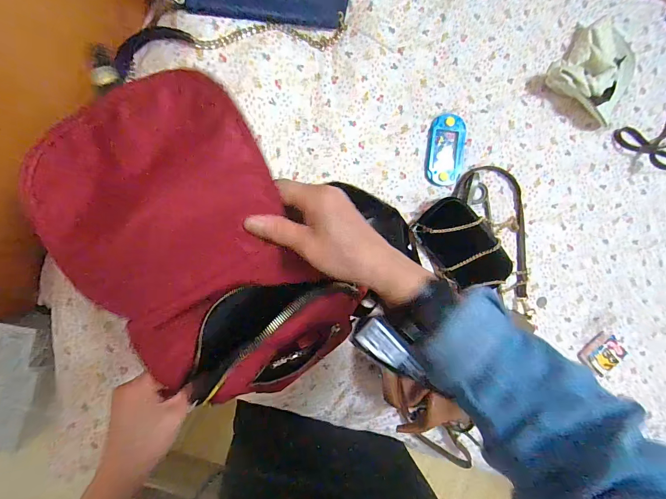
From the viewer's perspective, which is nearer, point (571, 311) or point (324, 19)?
point (324, 19)

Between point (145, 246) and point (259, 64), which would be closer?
point (145, 246)

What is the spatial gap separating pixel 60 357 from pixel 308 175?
1.668 ft

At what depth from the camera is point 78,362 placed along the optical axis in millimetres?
570

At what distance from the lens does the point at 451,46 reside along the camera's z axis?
643 millimetres

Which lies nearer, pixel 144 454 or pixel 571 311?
pixel 144 454

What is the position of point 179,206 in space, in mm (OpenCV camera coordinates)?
(-134, -37, 307)

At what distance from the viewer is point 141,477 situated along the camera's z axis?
346 millimetres

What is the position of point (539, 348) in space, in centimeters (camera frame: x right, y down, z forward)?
(17.2, 8.3, 29.3)

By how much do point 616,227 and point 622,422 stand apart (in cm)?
61.9

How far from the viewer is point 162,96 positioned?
0.282 metres

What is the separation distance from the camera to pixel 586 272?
712mm

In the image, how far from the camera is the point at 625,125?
68.5cm

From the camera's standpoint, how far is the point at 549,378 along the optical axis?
279mm

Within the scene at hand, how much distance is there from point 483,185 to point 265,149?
407mm

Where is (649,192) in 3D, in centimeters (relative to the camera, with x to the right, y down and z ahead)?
(62.9, -11.3, 69.9)

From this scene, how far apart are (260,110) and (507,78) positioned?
18.30 inches

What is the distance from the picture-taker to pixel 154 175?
0.299m

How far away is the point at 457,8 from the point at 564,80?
0.759ft

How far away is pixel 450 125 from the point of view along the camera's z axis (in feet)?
2.110

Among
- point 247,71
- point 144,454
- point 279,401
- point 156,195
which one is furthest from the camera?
point 279,401

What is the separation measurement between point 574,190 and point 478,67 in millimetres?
307

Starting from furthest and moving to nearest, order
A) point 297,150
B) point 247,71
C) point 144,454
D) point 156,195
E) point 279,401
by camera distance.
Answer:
1. point 279,401
2. point 297,150
3. point 247,71
4. point 144,454
5. point 156,195
